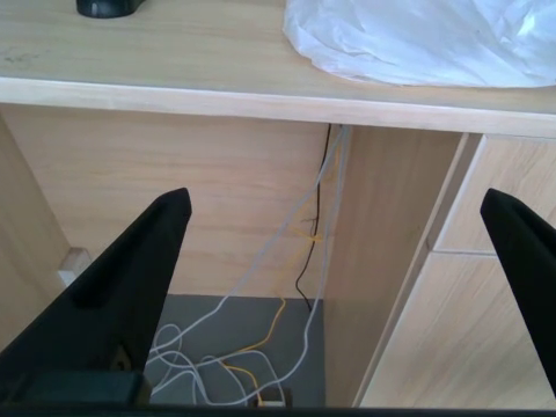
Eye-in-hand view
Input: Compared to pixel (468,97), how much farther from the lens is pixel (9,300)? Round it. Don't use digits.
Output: Sixty-seven centimetres
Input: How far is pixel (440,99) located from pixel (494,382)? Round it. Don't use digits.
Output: Fifty centimetres
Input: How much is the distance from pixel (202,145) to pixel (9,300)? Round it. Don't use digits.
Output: Fifty-seven centimetres
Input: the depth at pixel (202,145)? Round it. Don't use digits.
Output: Ninety centimetres
